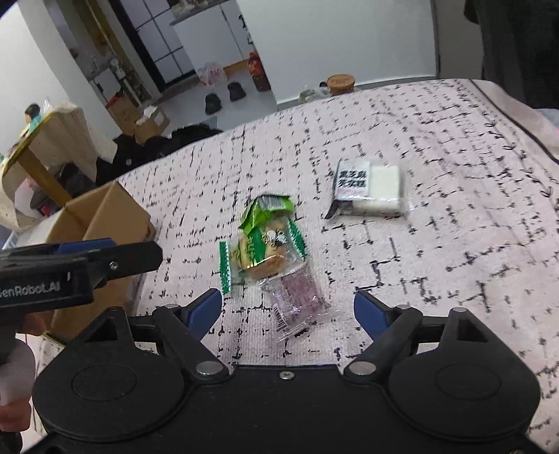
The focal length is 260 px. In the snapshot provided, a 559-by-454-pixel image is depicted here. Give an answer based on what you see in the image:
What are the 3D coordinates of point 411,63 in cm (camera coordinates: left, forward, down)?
(-66.3, 106.1, -89.2)

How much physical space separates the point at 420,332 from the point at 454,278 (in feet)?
0.418

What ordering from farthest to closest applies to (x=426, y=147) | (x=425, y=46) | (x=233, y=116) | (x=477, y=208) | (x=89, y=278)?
(x=233, y=116) > (x=425, y=46) > (x=426, y=147) > (x=477, y=208) > (x=89, y=278)

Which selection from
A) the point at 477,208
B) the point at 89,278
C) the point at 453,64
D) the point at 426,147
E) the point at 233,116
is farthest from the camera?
the point at 233,116

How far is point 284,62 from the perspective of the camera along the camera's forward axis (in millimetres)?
1106

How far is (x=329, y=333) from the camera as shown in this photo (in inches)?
7.42

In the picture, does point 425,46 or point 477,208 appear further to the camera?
point 425,46

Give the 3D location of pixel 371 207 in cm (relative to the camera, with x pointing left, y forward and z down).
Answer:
(-7.5, 22.2, -2.0)

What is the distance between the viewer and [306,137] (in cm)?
33.8

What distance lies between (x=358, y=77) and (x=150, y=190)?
1.224 meters

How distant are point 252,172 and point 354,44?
3.758 ft

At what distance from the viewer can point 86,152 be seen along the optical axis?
945 mm

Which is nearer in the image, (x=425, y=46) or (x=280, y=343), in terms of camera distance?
(x=280, y=343)

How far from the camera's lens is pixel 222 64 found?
206.8 cm

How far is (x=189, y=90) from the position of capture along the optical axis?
89.55 inches

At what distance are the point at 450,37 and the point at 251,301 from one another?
4.521ft

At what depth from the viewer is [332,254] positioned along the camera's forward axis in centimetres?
22.8

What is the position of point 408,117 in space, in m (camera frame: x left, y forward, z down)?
(-0.161, 0.296, -0.149)

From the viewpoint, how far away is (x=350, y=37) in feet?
3.243

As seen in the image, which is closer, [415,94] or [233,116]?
[415,94]

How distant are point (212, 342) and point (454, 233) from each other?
232mm

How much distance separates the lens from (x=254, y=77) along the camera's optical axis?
4.962 ft

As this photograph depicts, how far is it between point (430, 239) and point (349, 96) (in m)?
0.267
